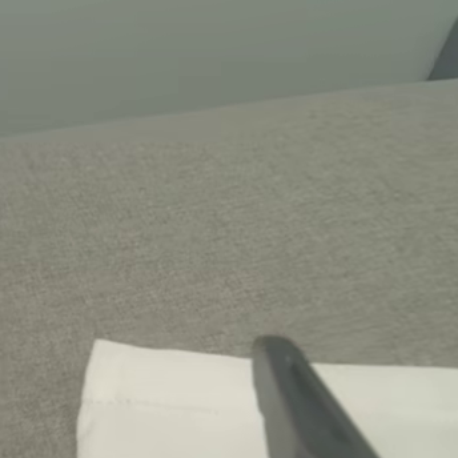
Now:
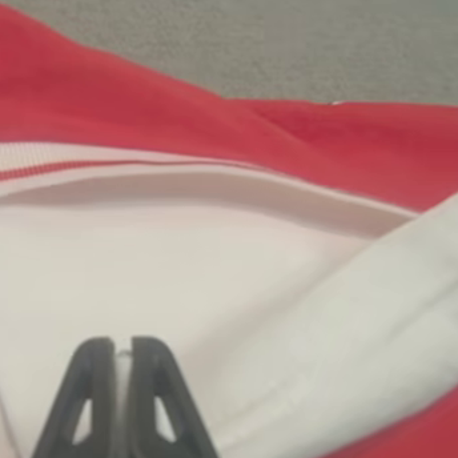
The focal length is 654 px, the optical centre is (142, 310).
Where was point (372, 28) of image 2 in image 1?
out of view
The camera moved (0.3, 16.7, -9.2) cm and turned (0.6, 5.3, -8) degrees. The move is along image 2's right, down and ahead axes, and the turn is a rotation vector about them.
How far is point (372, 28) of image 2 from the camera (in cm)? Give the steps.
Same point in image 1: out of view, so can't triangulate
Estimated depth: about 30.8 cm
